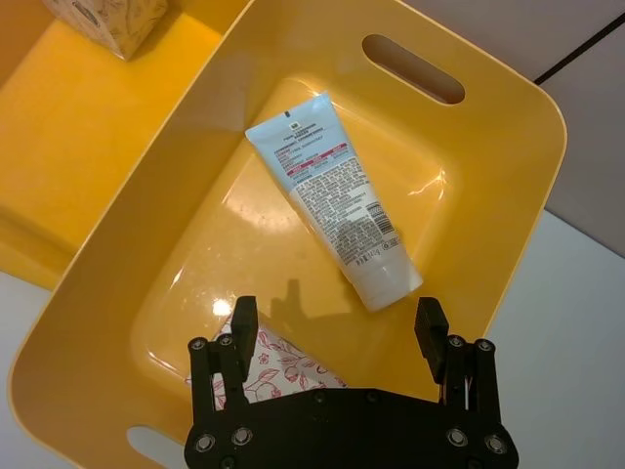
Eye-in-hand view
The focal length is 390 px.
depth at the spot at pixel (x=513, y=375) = 34.3 cm
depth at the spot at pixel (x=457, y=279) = 26.4 cm
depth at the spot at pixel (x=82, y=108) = 31.1 cm
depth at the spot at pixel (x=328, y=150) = 29.4 cm
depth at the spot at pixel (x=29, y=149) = 30.3 cm
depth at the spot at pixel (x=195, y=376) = 13.7 cm
